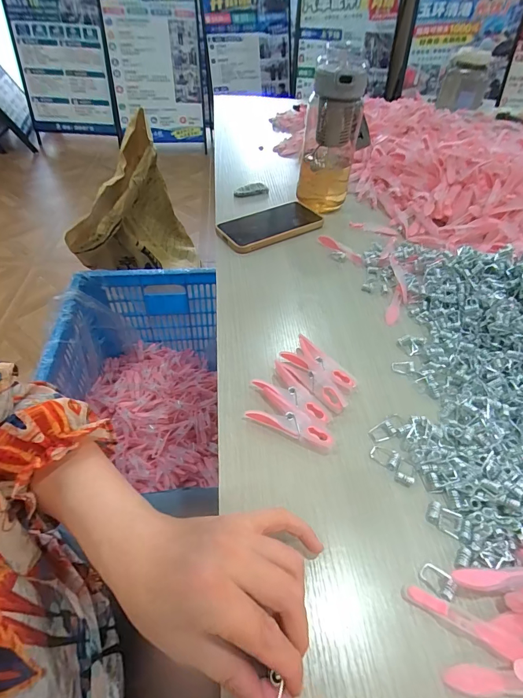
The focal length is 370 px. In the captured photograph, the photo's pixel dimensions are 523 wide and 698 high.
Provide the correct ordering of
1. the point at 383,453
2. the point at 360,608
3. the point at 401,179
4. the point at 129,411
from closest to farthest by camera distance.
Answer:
the point at 360,608 < the point at 383,453 < the point at 401,179 < the point at 129,411

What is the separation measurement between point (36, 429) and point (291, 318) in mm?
286

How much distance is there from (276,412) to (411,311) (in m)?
0.225

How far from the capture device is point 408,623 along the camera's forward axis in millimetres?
237

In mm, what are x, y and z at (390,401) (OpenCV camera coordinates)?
(124, 51, 354)

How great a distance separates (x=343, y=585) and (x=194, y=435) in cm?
71.9

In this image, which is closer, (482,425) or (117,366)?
(482,425)

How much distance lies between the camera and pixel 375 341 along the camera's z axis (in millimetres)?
408

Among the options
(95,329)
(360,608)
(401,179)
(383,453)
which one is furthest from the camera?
(95,329)

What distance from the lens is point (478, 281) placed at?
425 mm

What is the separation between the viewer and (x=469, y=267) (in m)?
0.439

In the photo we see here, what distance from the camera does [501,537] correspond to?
0.266 m

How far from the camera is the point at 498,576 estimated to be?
0.243 meters

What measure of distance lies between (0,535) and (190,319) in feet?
3.069

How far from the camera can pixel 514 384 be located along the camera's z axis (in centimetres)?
34.6

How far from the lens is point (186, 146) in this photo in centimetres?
256.4

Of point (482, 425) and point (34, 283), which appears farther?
point (34, 283)

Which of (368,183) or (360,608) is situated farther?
(368,183)

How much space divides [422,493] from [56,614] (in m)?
0.291

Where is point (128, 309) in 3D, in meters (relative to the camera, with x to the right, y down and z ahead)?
(-0.398, -0.118, 1.096)

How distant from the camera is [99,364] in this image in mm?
1121

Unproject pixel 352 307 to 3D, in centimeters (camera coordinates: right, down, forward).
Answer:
(11.1, -5.0, 44.5)

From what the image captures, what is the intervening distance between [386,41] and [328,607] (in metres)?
2.740
